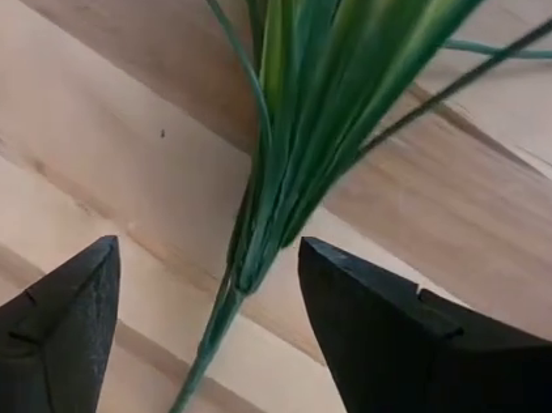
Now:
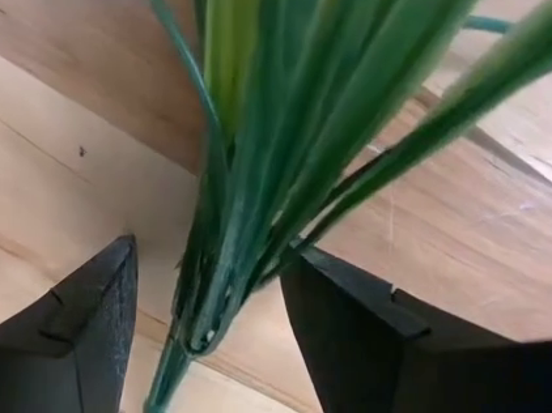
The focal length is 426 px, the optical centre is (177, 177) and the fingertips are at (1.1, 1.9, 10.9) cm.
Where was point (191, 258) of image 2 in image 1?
[241, 218]
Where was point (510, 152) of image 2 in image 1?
[498, 142]
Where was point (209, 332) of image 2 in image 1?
[253, 279]
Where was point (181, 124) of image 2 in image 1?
[240, 115]
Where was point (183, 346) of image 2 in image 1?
[234, 288]
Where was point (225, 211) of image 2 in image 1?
[263, 191]
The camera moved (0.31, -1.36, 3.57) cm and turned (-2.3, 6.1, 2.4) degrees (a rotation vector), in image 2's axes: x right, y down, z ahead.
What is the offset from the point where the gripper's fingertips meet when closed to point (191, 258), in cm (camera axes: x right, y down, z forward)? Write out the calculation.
Match in image 1: (241, 218)
Lens distortion: small
With the camera's turn undone = (241, 218) rotated by (2.3, -6.1, -2.4) degrees = (196, 199)
Parallax in y = 199 − 258 = -59 px
Pixels from centre = 199 − 177 = 22 px
Depth = (focal length × move down − pixels from centre × move ahead) ÷ parallax = (426 × (-1.36) − 22 × 3.57) ÷ (-59) = (-579.36 − 78.54) ÷ (-59) = -657.9 ÷ (-59) = 11.2 cm
Right of the camera = (x − centre x) × depth ÷ focal length = (191 − 177) × 11.2 ÷ 426 = 0.4 cm
Down from the camera = (y − centre y) × depth ÷ focal length = (258 − 177) × 11.2 ÷ 426 = 2.1 cm
From the fingertips = (right, down, depth) − fingertips = (0.4, 2.1, 11.2) − (1.1, 1.9, 10.9) = (-0.7, 0.2, 0.3) cm
Between the fingers? yes
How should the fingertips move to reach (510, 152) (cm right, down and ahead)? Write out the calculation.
Match in image 1: (498, 142)
Lens distortion: small
With the camera's turn undone = (498, 142) rotated by (2.3, -6.1, -2.4) degrees = (431, 116)
Parallax in x = 431 − 510 = -79 px
Pixels from centre = 431 − 177 = 254 px
Depth = (focal length × move right − pixels from centre × move ahead) ÷ parallax = (426 × 0.31 − 254 × 3.57) ÷ (-79) = (132.06 − 906.78) ÷ (-79) = -774.72 ÷ (-79) = 9.8 cm
Right of the camera = (x − centre x) × depth ÷ focal length = (510 − 177) × 9.8 ÷ 426 = 7.7 cm
Down from the camera = (y − centre y) × depth ÷ focal length = (152 − 177) × 9.8 ÷ 426 = -0.6 cm
From the fingertips = (right, down, depth) − fingertips = (7.7, -0.6, 9.8) − (1.1, 1.9, 10.9) = (6.6, -2.5, -1.1) cm
Between the fingers? no
